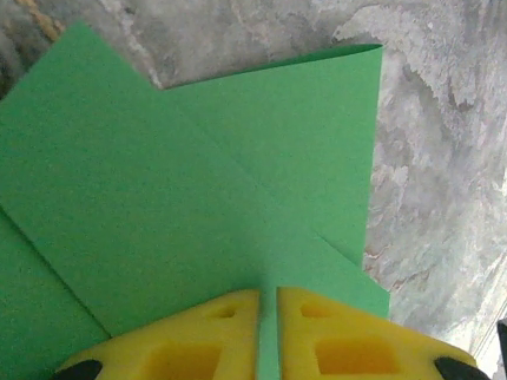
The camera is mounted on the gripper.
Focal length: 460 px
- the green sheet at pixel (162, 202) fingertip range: 1.6 in.
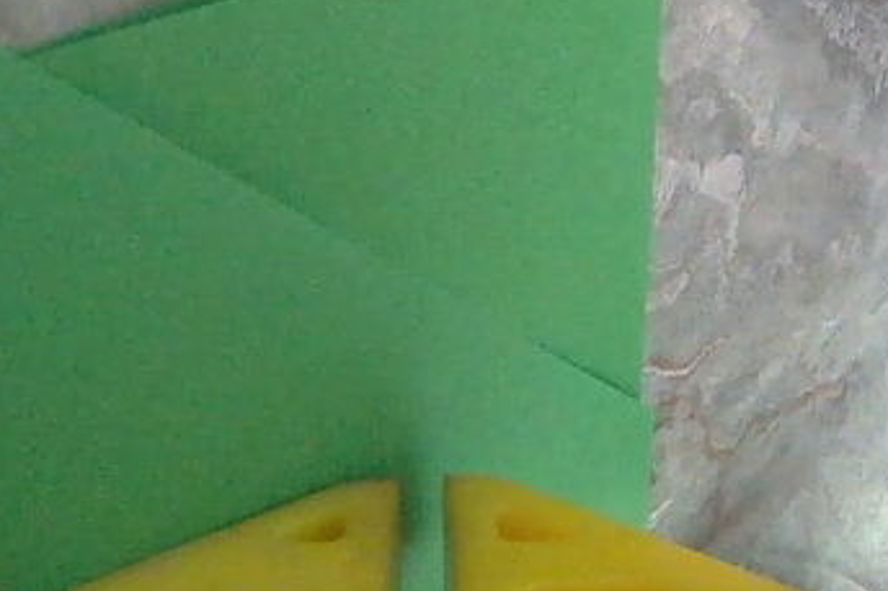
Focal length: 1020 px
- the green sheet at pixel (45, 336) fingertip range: 1.8 in.
